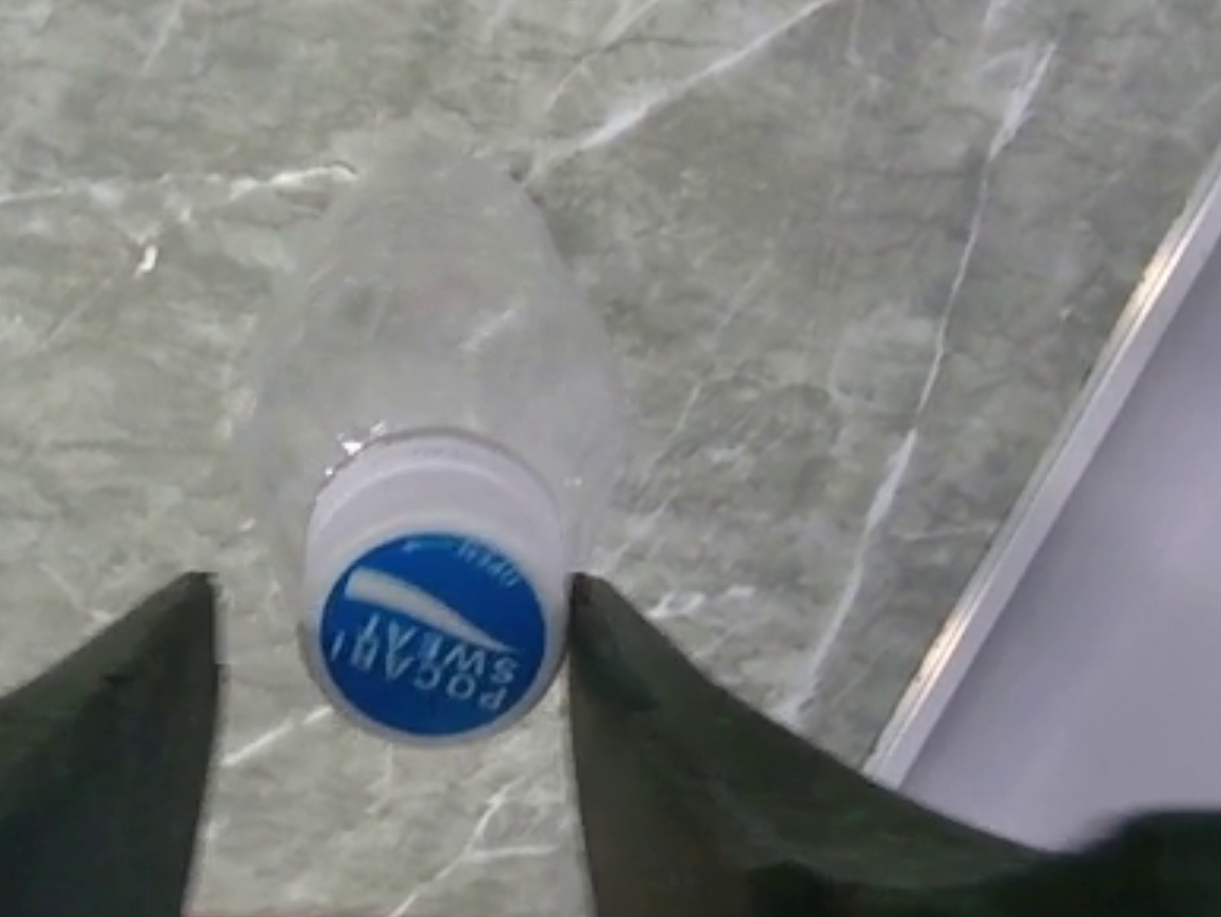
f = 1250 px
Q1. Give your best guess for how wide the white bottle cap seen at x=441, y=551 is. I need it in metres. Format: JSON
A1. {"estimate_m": 0.028}

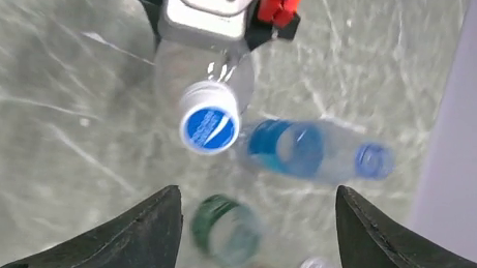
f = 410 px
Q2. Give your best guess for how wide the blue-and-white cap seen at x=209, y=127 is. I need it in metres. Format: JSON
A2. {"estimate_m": 0.029}

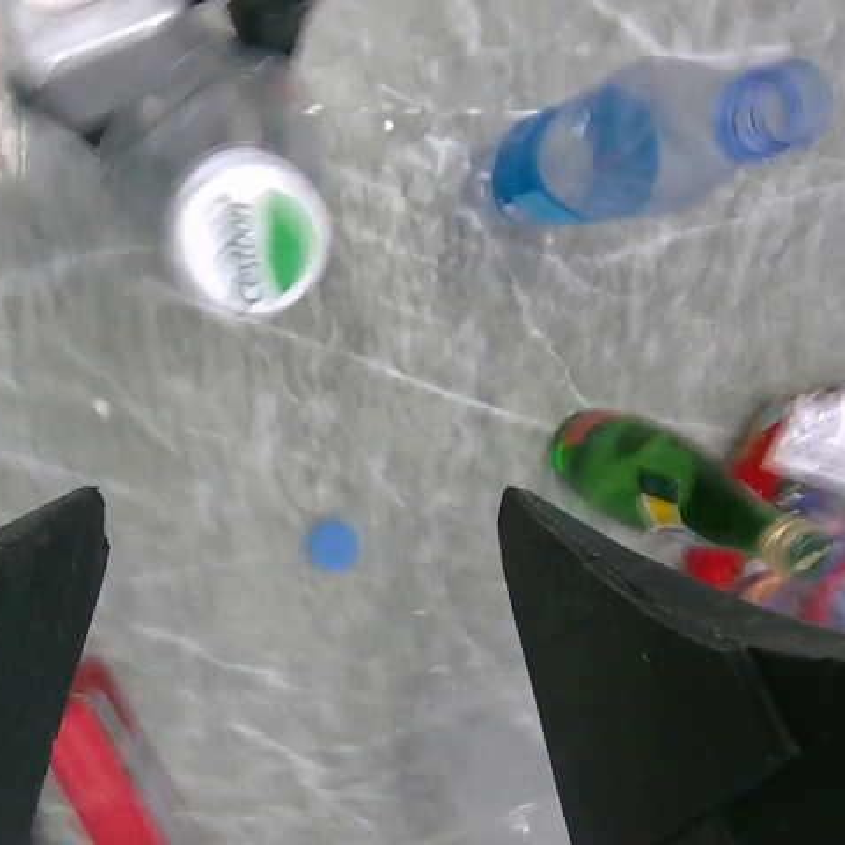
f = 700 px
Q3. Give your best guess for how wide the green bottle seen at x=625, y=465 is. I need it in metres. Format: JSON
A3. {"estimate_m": 0.047}

